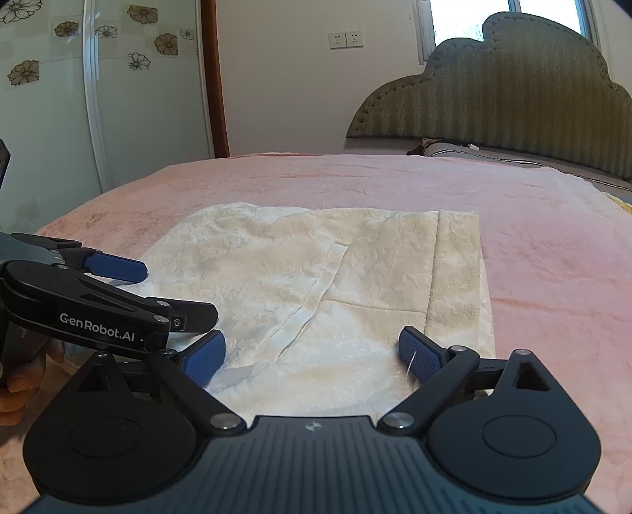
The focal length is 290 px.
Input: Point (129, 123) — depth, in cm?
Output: 95.5 cm.
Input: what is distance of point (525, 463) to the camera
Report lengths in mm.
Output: 37 mm.
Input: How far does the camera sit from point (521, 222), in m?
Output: 0.322 m.
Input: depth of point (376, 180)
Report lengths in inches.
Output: 19.7 in.
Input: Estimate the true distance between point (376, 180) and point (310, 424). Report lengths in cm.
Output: 49.2 cm.
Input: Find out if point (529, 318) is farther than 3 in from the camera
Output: Yes.
